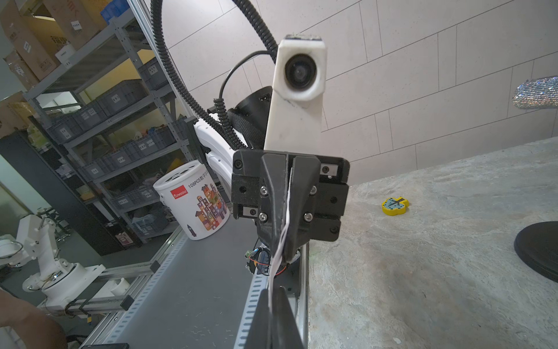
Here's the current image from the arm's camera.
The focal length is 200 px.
The actual length of the white bucket is close to 10.6 inches.
